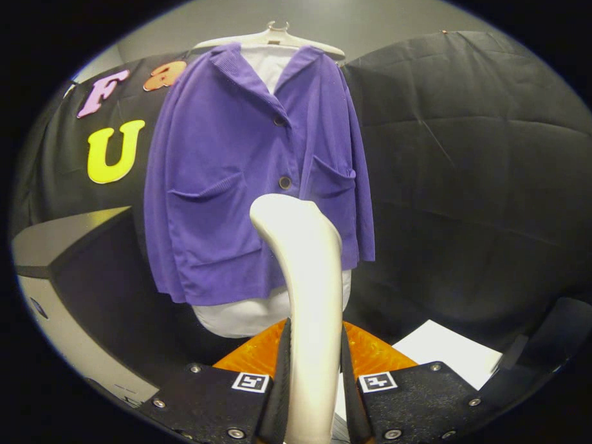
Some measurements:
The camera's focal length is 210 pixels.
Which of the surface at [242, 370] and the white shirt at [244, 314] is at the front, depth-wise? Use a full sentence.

Weighing the surface at [242, 370] against the white shirt at [244, 314] for camera distance, the nearer is the surface at [242, 370].

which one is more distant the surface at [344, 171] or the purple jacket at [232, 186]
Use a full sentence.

Between the surface at [344, 171] and the purple jacket at [232, 186], the more distant from the lens is the surface at [344, 171].

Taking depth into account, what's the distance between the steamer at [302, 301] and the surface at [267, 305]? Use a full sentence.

In the real scene, the steamer at [302, 301] and the surface at [267, 305] are separated by 27.2 cm, point to point.

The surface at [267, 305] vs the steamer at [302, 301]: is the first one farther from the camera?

Yes

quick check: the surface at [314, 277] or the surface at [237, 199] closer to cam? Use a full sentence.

Of the surface at [237, 199] and the surface at [314, 277], the one nearer the lens is the surface at [314, 277].

